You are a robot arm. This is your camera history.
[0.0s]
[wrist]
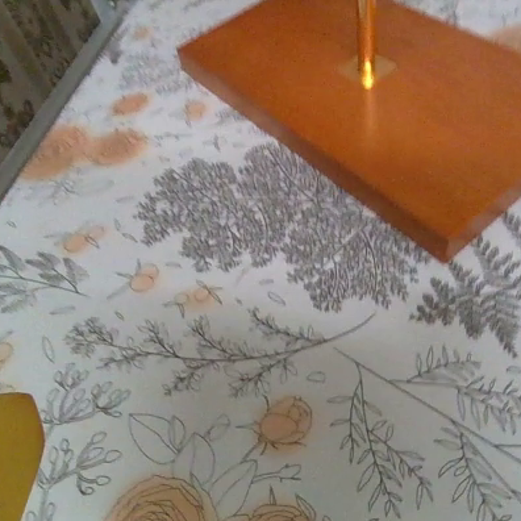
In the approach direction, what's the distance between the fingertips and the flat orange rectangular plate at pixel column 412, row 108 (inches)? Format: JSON {"result_in": 7.2}
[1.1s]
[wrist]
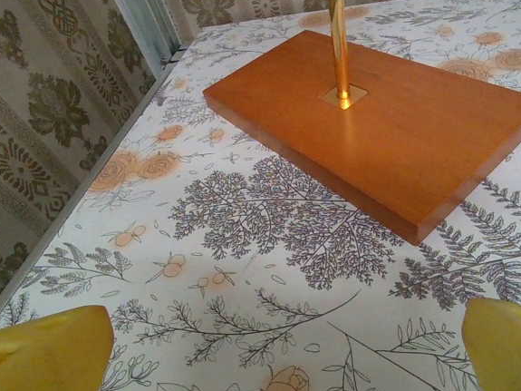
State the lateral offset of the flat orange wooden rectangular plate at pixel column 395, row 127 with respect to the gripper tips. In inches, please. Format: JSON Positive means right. {"right_in": 2.7}
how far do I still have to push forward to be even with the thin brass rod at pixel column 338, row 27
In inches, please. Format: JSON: {"result_in": 6.4}
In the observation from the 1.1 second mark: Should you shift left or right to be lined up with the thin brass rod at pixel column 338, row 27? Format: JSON {"result": "right"}
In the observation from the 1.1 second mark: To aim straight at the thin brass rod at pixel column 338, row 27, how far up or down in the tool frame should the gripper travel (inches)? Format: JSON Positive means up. {"up_in": 2.7}
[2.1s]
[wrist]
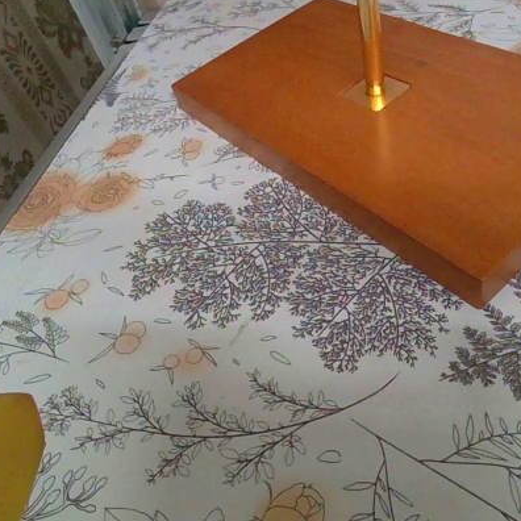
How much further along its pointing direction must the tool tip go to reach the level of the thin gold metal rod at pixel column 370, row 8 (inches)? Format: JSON {"result_in": 6.5}
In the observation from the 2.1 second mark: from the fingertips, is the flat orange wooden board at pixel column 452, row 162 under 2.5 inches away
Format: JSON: {"result": false}
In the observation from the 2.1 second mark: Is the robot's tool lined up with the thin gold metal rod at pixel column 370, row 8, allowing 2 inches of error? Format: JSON {"result": false}
